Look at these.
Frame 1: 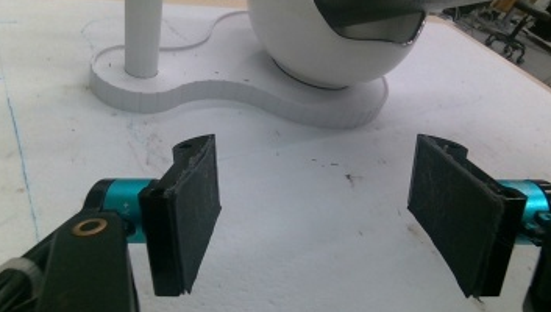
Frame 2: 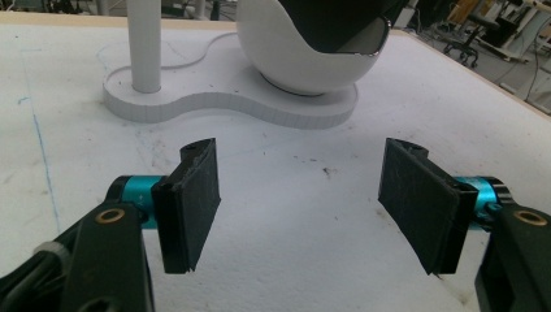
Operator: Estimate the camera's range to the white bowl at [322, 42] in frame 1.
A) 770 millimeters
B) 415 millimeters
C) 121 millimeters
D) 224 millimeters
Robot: D
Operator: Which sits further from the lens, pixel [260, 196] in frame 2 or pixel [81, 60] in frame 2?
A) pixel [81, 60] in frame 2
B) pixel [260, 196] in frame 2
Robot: A
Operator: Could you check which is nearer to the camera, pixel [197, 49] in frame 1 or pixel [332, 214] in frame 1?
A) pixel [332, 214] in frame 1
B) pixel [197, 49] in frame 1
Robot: A
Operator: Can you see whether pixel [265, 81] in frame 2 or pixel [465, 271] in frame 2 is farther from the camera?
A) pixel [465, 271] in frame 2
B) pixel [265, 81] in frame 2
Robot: B
